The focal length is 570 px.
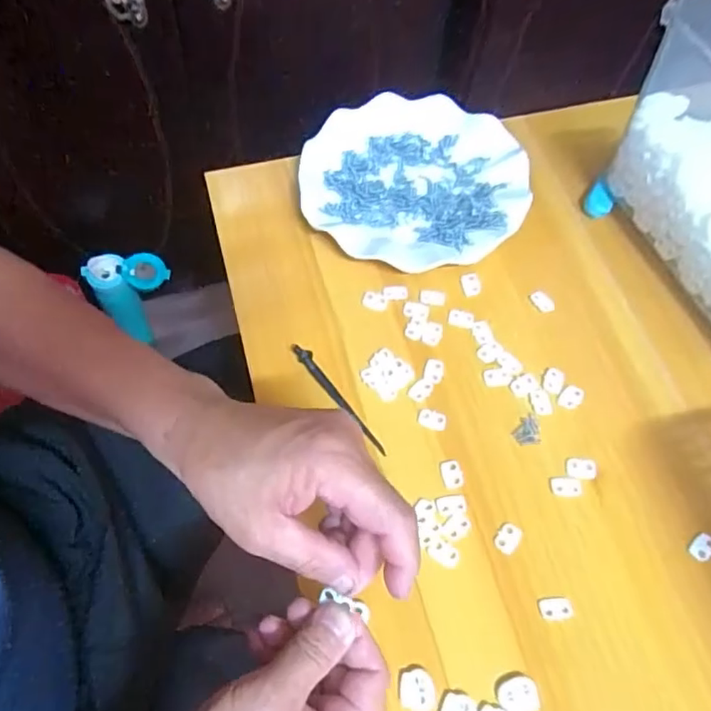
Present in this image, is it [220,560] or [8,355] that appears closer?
[8,355]

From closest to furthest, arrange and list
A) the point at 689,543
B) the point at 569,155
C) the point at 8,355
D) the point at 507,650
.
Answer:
the point at 8,355, the point at 507,650, the point at 689,543, the point at 569,155

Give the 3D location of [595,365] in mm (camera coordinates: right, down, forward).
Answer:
(170, 13, 458)

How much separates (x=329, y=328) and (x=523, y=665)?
0.261m

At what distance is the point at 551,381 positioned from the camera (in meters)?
0.445

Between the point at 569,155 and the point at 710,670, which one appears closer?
the point at 710,670

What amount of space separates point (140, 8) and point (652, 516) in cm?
65.9

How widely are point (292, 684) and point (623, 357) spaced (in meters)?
0.345

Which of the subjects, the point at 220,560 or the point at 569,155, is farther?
the point at 569,155

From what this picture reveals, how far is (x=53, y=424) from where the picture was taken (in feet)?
1.442

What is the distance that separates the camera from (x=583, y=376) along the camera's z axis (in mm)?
450

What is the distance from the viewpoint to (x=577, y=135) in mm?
579

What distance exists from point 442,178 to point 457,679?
0.395 meters

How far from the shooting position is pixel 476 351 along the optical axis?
17.78 inches

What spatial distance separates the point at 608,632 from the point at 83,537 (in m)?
0.377

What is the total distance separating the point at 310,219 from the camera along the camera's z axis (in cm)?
48.0

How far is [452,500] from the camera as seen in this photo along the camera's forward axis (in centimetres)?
38.9

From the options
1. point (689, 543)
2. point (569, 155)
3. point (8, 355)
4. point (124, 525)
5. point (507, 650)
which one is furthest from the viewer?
point (569, 155)

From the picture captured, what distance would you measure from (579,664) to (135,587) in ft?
1.054

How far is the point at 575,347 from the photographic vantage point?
0.464m

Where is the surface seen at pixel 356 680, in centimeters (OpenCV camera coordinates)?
(-0.1, 16.6, 27.3)

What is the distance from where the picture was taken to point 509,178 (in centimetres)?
51.9

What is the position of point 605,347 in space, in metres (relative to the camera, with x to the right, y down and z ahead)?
(0.181, -0.001, 0.470)
